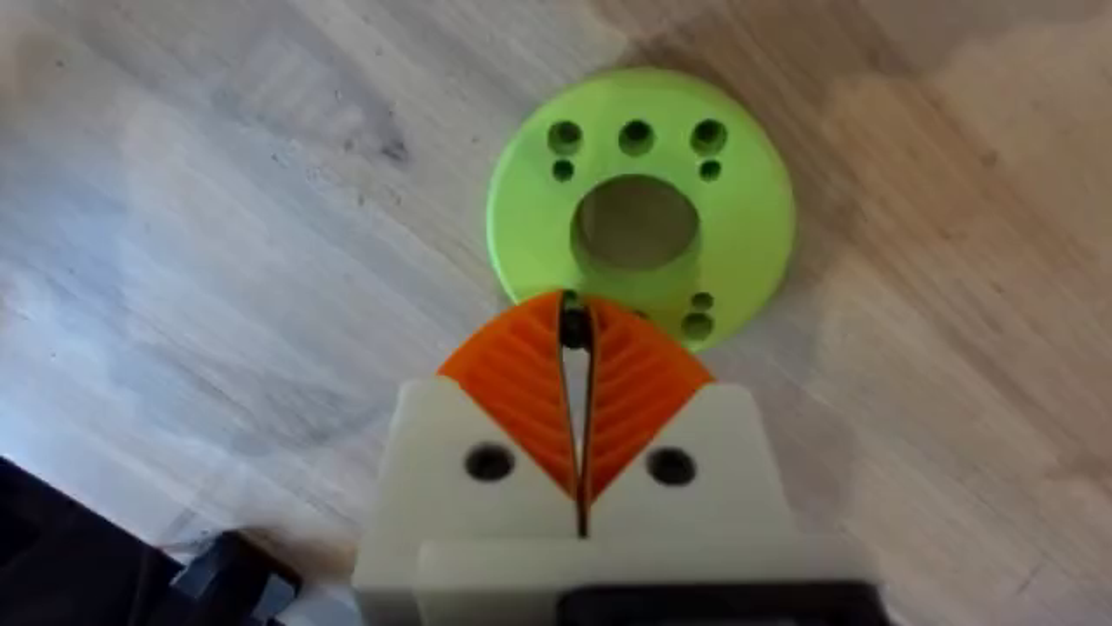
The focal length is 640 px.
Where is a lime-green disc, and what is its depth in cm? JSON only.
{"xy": [730, 192], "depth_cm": 19.1}
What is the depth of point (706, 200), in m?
0.192
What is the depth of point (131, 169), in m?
0.218
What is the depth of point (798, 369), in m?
0.220
